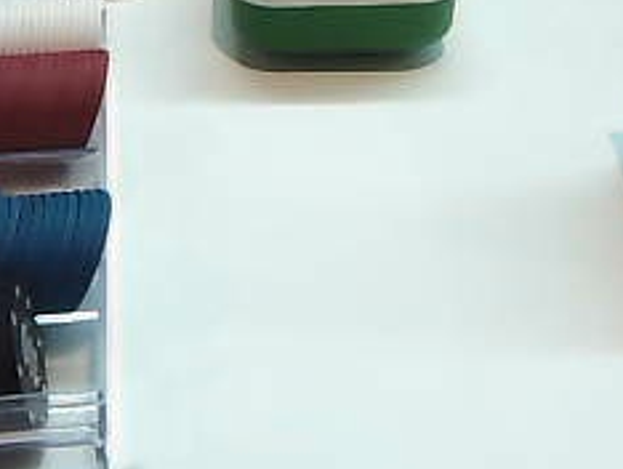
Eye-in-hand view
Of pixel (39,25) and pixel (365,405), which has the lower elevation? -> pixel (365,405)
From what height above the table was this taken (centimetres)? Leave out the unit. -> 23.1
